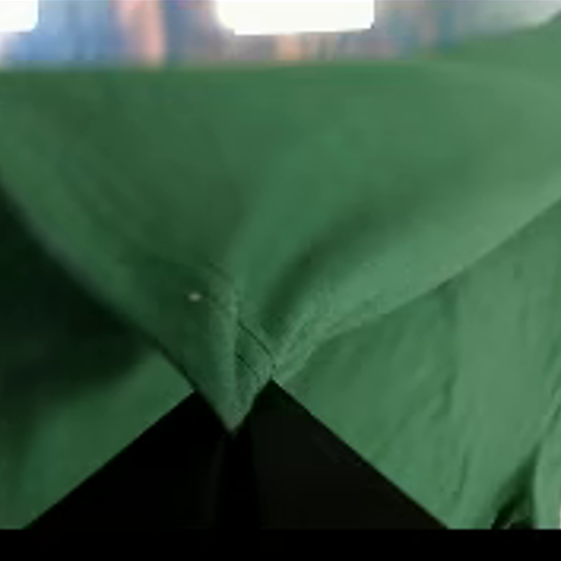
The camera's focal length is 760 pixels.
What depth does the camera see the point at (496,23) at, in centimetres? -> 41.9 cm.
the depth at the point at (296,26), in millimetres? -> 289 mm.
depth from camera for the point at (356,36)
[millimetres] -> 320 mm.
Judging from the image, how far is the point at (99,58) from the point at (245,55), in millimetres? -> 65 mm.
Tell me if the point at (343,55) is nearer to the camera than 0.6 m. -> Yep.
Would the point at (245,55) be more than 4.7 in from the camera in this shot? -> Yep.
